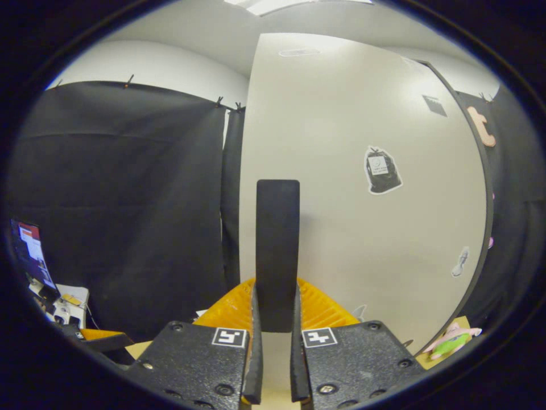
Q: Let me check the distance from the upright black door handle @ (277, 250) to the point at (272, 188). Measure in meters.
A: ~0.049 meters.
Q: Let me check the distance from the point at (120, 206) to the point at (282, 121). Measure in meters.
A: ~0.861 meters.
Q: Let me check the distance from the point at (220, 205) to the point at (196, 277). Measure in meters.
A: ~0.485 meters.
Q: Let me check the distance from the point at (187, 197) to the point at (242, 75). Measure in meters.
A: ~1.638 meters.
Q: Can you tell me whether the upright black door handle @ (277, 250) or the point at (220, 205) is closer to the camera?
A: The upright black door handle @ (277, 250).
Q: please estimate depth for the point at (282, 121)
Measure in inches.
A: ~6.6 inches.
